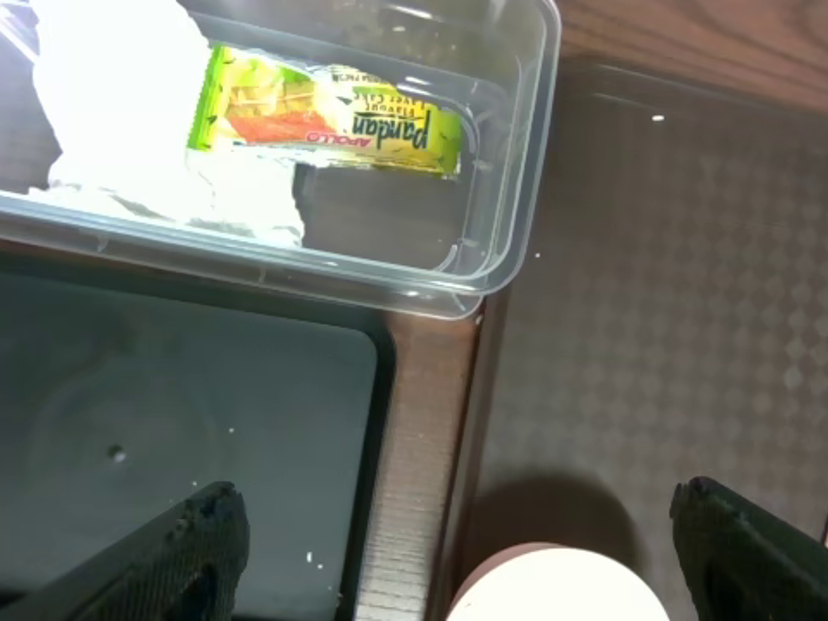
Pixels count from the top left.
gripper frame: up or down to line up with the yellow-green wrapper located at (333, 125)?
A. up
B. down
A
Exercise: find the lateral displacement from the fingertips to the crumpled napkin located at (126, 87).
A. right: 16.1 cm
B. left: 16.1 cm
B
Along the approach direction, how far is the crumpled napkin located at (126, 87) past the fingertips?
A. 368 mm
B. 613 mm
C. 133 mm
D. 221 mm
D
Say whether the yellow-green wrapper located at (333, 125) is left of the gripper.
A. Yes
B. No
A
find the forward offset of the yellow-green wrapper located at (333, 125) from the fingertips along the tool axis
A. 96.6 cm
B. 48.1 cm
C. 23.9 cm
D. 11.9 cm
C
